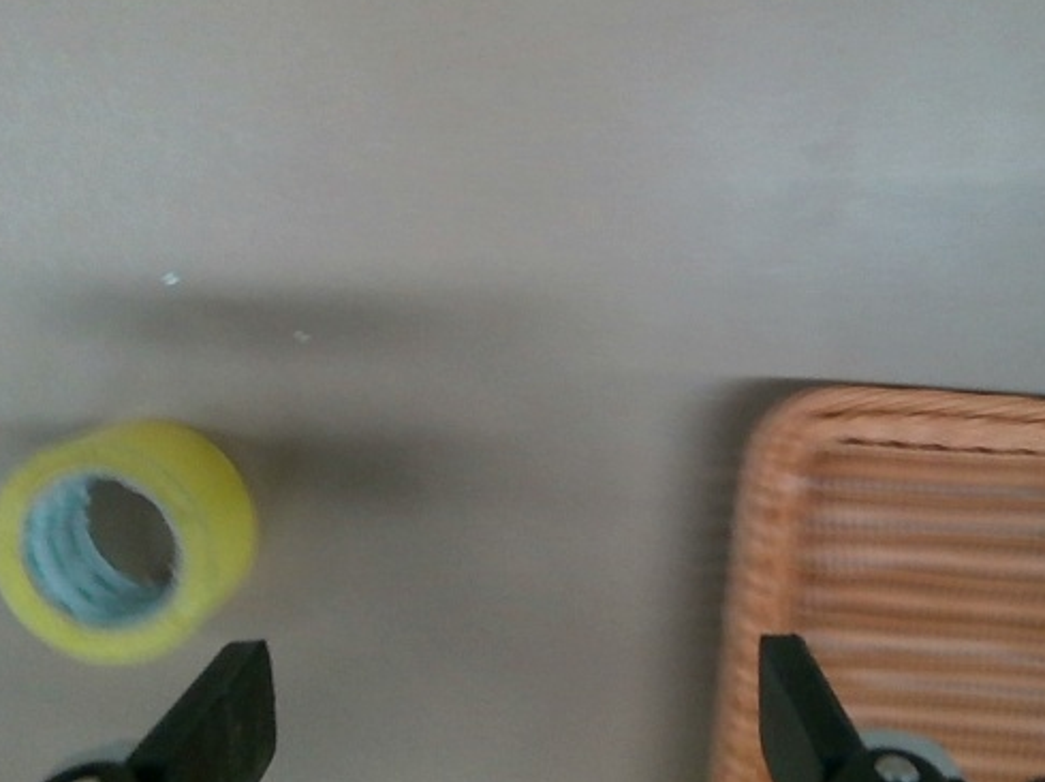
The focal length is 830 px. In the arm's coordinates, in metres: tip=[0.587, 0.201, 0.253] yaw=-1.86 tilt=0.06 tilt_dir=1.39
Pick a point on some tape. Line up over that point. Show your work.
Tape: at (107, 614)
Where the gripper would land: (575, 411)
Offset right in the picture ≈ -0.213 m
Offset up in the picture ≈ -0.083 m
Picture right, in the arm's axes = (cos(yaw), sin(yaw)) = (cos(-1.86), sin(-1.86)) = (-0.285, -0.958)
Picture up, in the arm's axes = (-sin(yaw), cos(yaw)) = (0.958, -0.285)
Move = offset right · picture right + offset up · picture up = -0.213 · (-0.285, -0.958) + (-0.083) · (0.958, -0.285) = (-0.019, 0.228) m
Goal = tip + move = (0.587, 0.201) + (-0.019, 0.228) = (0.568, 0.429) m
Distance to move = √((-0.019)² + 0.228²) = 0.229 m
Lined up already (within 0.02 m)? 0.229 ≥ 0.02, so no
